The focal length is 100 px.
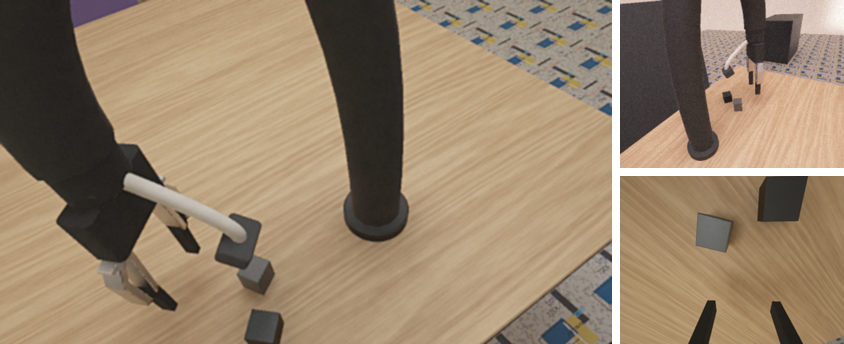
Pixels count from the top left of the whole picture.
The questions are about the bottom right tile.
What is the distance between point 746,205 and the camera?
0.405 ft

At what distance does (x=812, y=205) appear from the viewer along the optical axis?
11.7cm

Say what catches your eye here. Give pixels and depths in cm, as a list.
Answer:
- block (713, 232): 9.9 cm
- cube (781, 198): 8.9 cm

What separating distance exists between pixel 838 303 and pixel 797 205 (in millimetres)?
198

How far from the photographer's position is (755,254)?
0.144m

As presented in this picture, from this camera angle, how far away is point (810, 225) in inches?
4.92

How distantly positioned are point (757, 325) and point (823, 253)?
0.582 feet

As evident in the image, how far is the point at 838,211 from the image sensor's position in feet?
0.383

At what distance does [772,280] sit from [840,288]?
0.116 m

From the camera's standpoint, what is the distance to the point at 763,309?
0.181 m

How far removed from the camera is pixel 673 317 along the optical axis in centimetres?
20.4

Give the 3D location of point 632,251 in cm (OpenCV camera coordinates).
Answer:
(-14.4, -1.2, 15.7)

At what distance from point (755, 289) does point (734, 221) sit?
0.111 m

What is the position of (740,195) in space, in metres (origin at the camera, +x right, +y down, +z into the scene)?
(0.011, -0.073, 0.121)

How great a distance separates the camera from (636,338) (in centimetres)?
23.9
